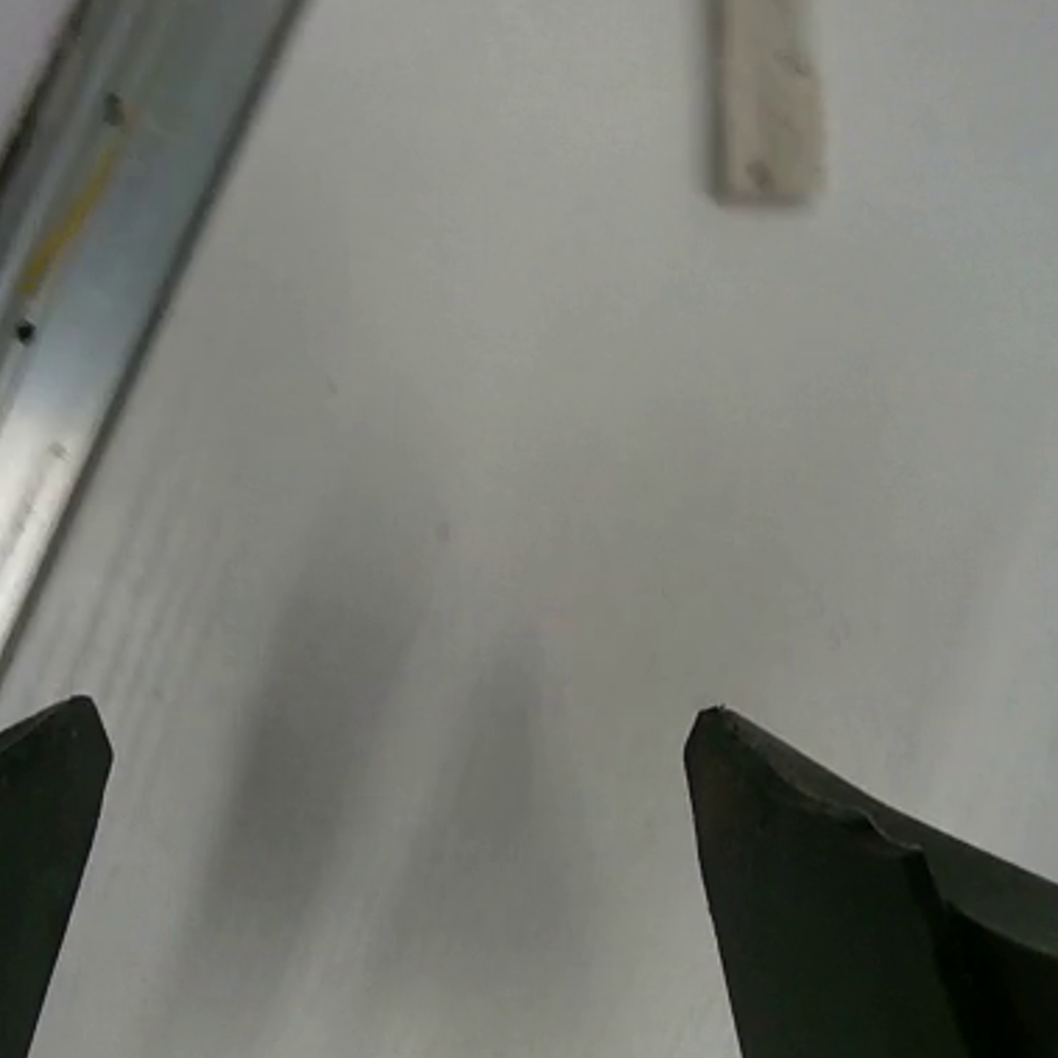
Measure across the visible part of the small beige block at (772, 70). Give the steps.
True size ≈ 2.4 cm
Edge pixels: (704, 73), (815, 69)
Apparent size = √((815 - 704)² + (73 - 69)²) = 111 px
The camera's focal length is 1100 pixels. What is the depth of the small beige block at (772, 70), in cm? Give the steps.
Distance = focal length · true size / apparent size = 1100 · 2.4 / 111 = 23.8 cm
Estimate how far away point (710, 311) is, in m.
0.232
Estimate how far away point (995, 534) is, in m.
0.235
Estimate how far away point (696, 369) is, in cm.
23.1
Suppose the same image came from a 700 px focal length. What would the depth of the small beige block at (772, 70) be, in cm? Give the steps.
Distance = focal length · true size / apparent size = 700 · 2.4 / 111 = 15.1 cm
